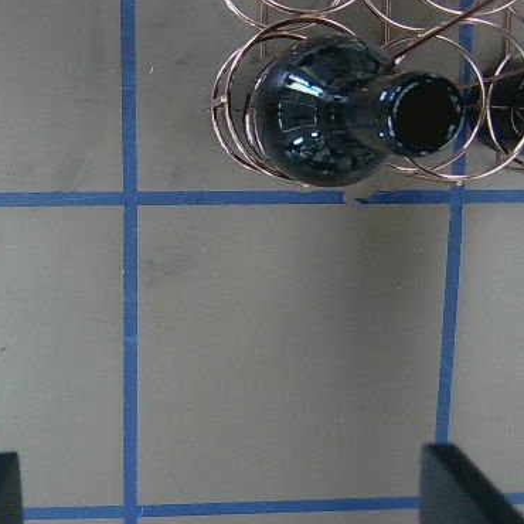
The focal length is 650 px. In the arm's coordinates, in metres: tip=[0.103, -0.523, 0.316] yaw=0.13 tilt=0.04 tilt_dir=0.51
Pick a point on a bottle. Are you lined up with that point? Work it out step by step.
Bottle: at (332, 108)
Going straight down, the gripper lands at: (168, 268)
Offset right in the picture ≈ 0.064 m
Offset up in the picture ≈ 0.097 m
Picture right, in the arm's axes = (cos(yaw), sin(yaw)) = (cos(0.13), sin(0.13)) = (0.992, 0.130)
Picture up, in the arm's axes = (-sin(yaw), cos(yaw)) = (-0.130, 0.992)
Move = offset right × picture right + offset up × picture up = 0.064 × (0.992, 0.130) + 0.097 × (-0.130, 0.992) = (0.051, 0.105) m
Target = tip + move = (0.103, -0.523) + (0.051, 0.105) = (0.154, -0.418) m
Length of the move = √(0.051² + 0.105²) = 0.117 m
Lined up (within 0.02 m)? 0.117 ≥ 0.02, so no
